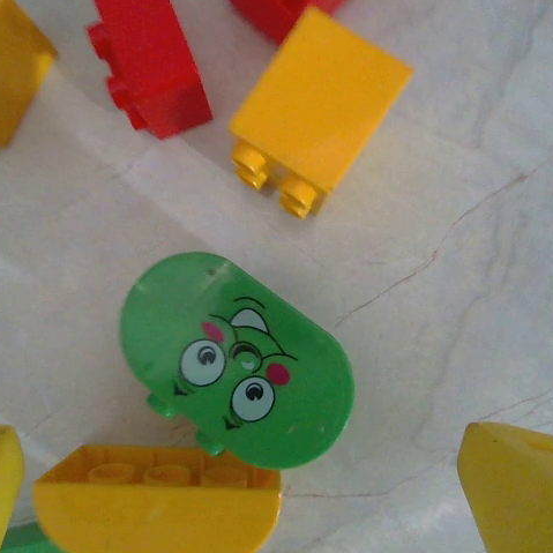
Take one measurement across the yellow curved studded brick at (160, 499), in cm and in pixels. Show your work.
Actual size ≈ 6.3 cm
Edge pixels: (34, 499), (282, 499)
Size in the image = 282 − 34 = 248 px
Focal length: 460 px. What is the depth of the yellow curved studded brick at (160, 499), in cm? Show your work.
Distance from the camera = focal length × actual size ÷ size in the image = 460 × 6.3 ÷ 248 = 11.7 cm
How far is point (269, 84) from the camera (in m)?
0.11
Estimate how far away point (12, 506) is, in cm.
9.1
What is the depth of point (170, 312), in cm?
11.4
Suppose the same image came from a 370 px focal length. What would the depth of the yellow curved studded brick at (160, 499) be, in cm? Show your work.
Distance from the camera = focal length × actual size ÷ size in the image = 370 × 6.3 ÷ 248 = 9.4 cm
